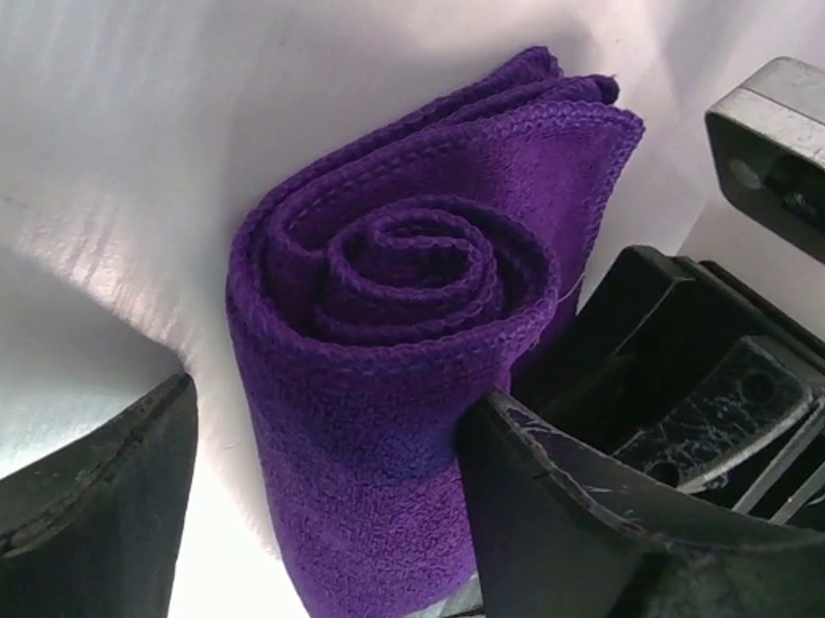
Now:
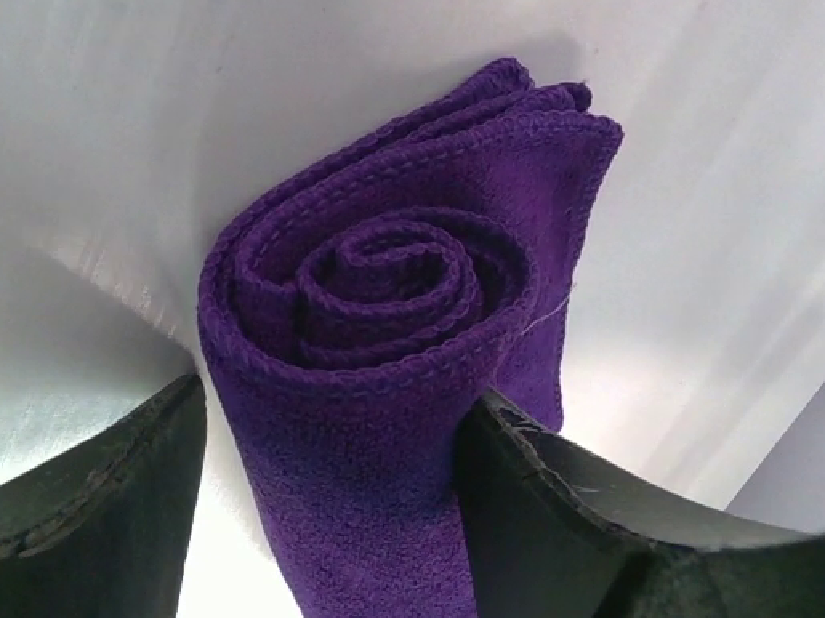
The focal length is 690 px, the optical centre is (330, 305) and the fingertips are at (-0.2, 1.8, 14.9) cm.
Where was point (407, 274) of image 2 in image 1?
[431, 265]
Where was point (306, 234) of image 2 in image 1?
[347, 205]
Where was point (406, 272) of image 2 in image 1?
[429, 263]
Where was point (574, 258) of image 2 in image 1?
[587, 248]
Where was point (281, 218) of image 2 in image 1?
[324, 186]
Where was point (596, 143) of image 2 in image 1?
[618, 135]
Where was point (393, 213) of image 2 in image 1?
[430, 197]
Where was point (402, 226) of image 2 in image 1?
[439, 216]
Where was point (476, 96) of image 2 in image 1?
[512, 81]
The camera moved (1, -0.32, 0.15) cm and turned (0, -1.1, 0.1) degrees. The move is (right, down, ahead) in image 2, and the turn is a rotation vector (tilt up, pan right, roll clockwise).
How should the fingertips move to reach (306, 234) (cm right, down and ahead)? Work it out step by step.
Same point in image 1: (347, 205)
Lens distortion: small
Corrected for the turn = (347, 205) rotated by (0, 1.1, -0.1) degrees = (360, 205)
Disparity in x = 360 - 306 = 54 px
Pixels from centre = 360 - 330 = 30 px
Depth = (focal length × move right - pixels from centre × move ahead) / disparity = (690 × 1 - 30 × 0.15) / 54 = (690 - 4.5) / 54 = 685.5 / 54 = 12.7 cm
Right of the camera = (x - centre x) × depth / focal length = (306 - 330) × 12.7 / 690 = -0.4 cm
Down from the camera = (y - centre y) × depth / focal length = (234 - 305) × 12.7 / 690 = -1.3 cm
Offset = (right, down, depth) - fingertips = (-0.4, -1.3, 12.7) - (-0.2, 1.8, 14.9) = (-0.2, -3.1, -2.2) cm
Would the fingertips close on that exact spot? no
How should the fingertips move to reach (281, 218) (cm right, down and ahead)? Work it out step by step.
Same point in image 1: (324, 186)
Lens distortion: small
Corrected for the turn = (324, 186) rotated by (0, 1.1, -0.1) degrees = (337, 186)
Disparity in x = 337 - 281 = 56 px
Pixels from centre = 337 - 330 = 7 px
Depth = (focal length × move right - pixels from centre × move ahead) / disparity = (690 × 1 - 7 × 0.15) / 56 = (690 - 1.05) / 56 = 688.95 / 56 = 12.3 cm
Right of the camera = (x - centre x) × depth / focal length = (281 - 330) × 12.3 / 690 = -0.9 cm
Down from the camera = (y - centre y) × depth / focal length = (218 - 305) × 12.3 / 690 = -1.6 cm
Offset = (right, down, depth) - fingertips = (-0.9, -1.6, 12.3) - (-0.2, 1.8, 14.9) = (-0.7, -3.4, -2.6) cm
Would the fingertips close on that exact spot? no
